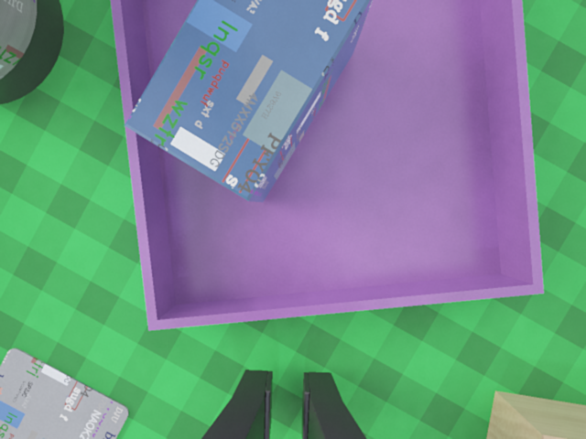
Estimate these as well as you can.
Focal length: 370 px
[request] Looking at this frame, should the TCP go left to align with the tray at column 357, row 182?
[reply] No.
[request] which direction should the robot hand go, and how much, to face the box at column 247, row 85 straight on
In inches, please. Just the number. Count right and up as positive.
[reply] -0.4, 4.2
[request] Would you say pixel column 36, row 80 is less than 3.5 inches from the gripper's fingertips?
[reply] No.
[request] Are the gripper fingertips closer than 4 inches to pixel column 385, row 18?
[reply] No.
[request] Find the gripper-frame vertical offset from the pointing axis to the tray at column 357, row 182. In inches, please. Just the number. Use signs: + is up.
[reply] 3.2
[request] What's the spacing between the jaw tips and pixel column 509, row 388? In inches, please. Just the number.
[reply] 3.5
